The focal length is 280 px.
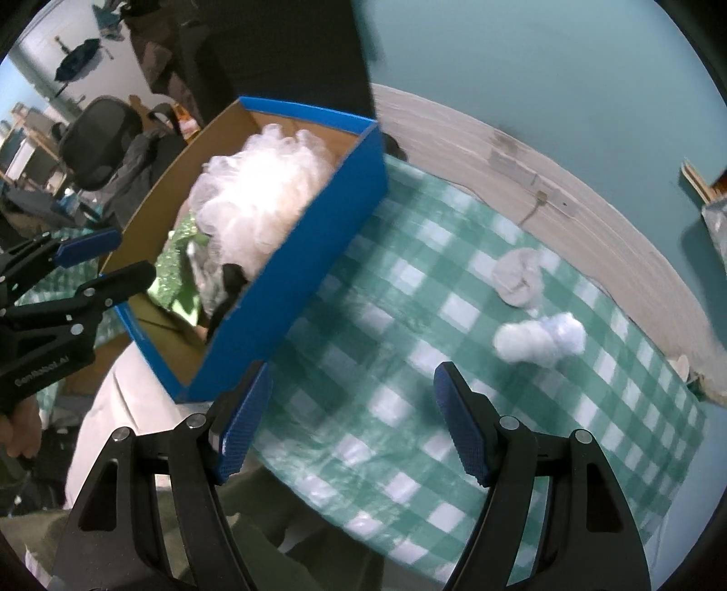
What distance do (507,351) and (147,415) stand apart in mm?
828

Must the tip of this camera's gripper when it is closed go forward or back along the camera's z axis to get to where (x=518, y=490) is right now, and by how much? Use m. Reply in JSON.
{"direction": "back", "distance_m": 0.082}

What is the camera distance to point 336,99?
0.785m

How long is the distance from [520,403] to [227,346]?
280 millimetres

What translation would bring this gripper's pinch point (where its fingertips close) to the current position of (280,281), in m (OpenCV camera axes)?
(-0.061, -0.047, 0.101)

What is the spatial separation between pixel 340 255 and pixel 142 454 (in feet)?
0.910

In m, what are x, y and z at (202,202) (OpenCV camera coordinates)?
(-0.149, -0.090, 0.240)

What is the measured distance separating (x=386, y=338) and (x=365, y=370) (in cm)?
3.8

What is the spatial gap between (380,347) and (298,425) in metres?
0.118

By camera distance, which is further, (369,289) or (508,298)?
(369,289)

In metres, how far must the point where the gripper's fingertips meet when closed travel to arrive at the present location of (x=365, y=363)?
0.150

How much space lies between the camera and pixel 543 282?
10.35 inches

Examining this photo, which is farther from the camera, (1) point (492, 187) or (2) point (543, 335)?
(1) point (492, 187)

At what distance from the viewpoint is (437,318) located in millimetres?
276

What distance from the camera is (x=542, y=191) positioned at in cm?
73.4

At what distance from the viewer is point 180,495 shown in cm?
4.5

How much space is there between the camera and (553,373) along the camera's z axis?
234 mm

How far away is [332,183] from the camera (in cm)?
21.9

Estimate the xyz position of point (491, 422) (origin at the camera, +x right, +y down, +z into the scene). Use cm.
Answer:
(4.4, 4.0, 7.4)

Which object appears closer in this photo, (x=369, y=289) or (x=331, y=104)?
(x=369, y=289)

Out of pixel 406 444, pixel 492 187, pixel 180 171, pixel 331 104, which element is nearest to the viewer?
pixel 406 444

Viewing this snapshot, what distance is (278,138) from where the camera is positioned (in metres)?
0.236

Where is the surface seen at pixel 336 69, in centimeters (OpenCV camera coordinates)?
(-5.2, -71.2, 68.2)

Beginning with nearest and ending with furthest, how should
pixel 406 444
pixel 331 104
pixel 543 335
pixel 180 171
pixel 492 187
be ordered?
pixel 543 335
pixel 406 444
pixel 180 171
pixel 331 104
pixel 492 187

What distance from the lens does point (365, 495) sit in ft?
0.761

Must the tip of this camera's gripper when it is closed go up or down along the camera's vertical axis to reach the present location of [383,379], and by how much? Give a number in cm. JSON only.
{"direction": "down", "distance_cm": 4.8}

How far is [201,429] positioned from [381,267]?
25.5 centimetres
